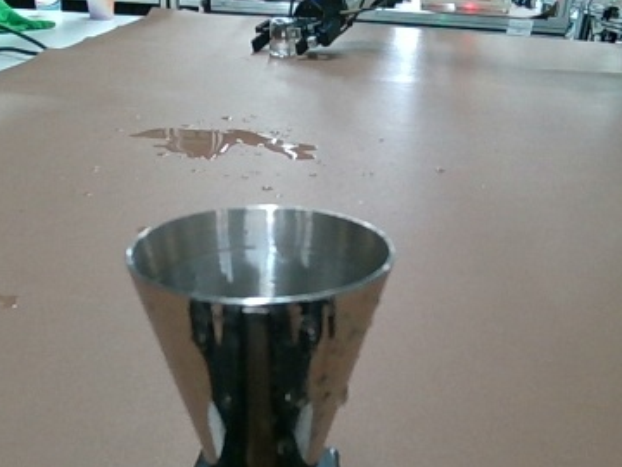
- For the spot at [372, 49] and the spot at [216, 92], which is farther from the camera?
- The spot at [372, 49].
- Compared with the spot at [215, 265], is the spot at [372, 414] closer to the camera? (yes/no)
- No.
- Judging from the image, how far is the spot at [372, 49] from the spot at [517, 52]?
- 12.1in.
- How far is the spot at [598, 398] from where the picture was taken?
- 11.3in.
- Tell me the distance from the viewpoint to the spot at [598, 417].
- 10.9in.
- Could you estimate how far the spot at [517, 52] is from the camera?
- 53.6in.
